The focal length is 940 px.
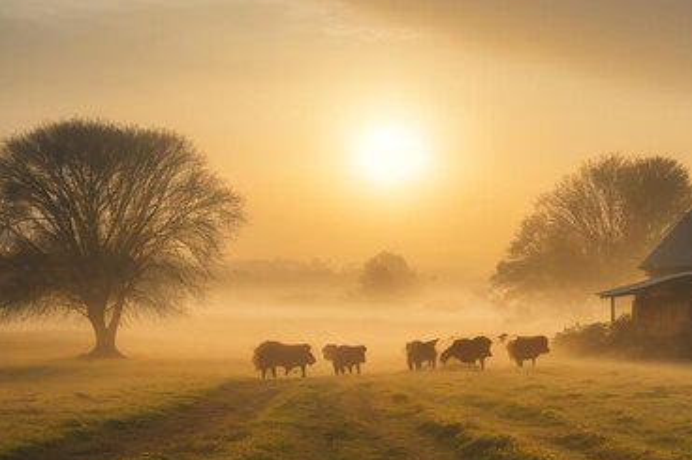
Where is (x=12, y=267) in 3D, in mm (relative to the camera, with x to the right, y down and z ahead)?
(-18949, 2205, 55754)

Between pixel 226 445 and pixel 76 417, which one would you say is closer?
pixel 226 445

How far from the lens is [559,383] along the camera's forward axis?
107 feet

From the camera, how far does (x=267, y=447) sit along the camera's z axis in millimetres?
19909

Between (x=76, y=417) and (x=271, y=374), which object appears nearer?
(x=76, y=417)

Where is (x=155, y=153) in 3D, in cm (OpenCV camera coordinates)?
(-1139, -459, 5822)

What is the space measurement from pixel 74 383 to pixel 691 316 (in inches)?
1215

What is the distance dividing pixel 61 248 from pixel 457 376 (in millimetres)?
28174

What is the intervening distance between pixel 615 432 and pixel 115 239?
139ft

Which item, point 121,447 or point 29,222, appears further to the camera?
point 29,222

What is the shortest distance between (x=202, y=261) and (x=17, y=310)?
35.5 ft

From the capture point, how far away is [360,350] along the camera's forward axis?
48.4m

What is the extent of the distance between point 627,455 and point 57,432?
514 inches

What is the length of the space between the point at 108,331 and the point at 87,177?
32.0ft

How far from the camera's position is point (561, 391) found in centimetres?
2974

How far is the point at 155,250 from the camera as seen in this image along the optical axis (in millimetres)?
58245

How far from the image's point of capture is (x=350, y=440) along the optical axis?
2137 centimetres

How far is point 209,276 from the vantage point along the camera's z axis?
195 ft

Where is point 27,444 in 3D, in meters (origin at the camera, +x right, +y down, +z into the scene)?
(-6.77, 4.59, 20.64)

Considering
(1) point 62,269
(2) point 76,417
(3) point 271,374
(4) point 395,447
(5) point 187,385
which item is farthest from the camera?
(1) point 62,269

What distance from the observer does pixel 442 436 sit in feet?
70.2

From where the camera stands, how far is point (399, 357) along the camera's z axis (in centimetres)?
6142

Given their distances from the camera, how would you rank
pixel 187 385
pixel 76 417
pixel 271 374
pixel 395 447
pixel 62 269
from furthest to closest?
pixel 62 269
pixel 271 374
pixel 187 385
pixel 76 417
pixel 395 447
